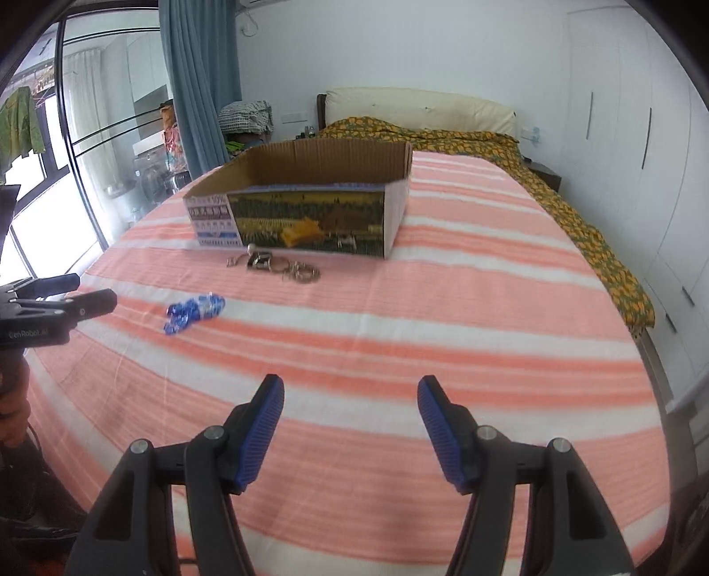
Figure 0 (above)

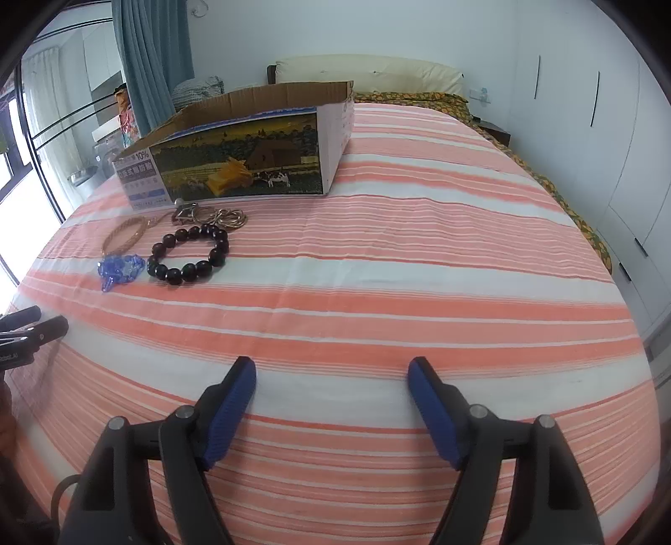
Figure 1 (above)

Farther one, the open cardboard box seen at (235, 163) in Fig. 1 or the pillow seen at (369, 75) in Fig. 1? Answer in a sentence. Of the two, the open cardboard box seen at (235, 163) in Fig. 1 and the pillow seen at (369, 75) in Fig. 1, the farther is the pillow.
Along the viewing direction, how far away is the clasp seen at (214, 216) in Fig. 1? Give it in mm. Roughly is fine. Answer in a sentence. The distance from the camera to the clasp seen at (214, 216) in Fig. 1 is 214 millimeters.
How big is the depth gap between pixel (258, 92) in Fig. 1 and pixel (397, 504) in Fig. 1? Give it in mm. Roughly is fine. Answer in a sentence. The extra depth of pixel (258, 92) in Fig. 1 over pixel (397, 504) in Fig. 1 is 221 millimeters.
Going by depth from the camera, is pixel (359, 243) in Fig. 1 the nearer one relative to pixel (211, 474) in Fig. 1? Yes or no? no
